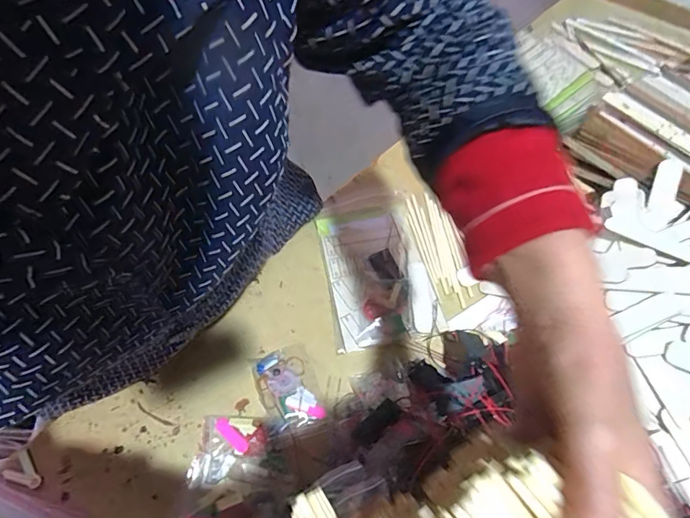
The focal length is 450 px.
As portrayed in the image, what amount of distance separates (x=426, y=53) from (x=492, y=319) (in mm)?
402

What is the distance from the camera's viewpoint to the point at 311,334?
1.958 ft

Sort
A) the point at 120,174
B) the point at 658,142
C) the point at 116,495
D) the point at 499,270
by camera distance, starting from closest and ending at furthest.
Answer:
the point at 120,174 → the point at 499,270 → the point at 116,495 → the point at 658,142

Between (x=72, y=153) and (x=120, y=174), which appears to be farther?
(x=120, y=174)

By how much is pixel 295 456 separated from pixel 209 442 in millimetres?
107

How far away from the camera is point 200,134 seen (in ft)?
0.692

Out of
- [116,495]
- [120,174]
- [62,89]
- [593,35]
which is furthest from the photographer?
[593,35]

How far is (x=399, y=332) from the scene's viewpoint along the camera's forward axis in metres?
0.591

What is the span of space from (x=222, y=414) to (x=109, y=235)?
1.308ft

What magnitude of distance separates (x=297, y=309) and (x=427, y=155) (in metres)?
0.353

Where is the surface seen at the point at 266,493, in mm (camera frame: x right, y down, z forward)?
(-87, 260, 497)

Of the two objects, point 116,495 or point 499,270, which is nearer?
point 499,270

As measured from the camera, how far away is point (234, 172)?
221 mm

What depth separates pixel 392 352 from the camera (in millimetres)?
578

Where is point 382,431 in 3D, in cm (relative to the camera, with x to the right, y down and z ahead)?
(4.1, 19.1, 49.4)

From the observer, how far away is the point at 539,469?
20.0 cm

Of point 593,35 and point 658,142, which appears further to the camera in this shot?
point 593,35

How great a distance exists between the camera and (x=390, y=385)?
1.743 feet

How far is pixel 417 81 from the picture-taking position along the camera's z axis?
311 millimetres

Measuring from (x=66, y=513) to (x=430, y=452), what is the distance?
15.69 inches

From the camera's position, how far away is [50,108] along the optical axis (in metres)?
0.146

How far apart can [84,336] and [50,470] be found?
0.406 meters

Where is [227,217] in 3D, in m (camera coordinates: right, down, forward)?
(-0.063, -0.022, 0.240)
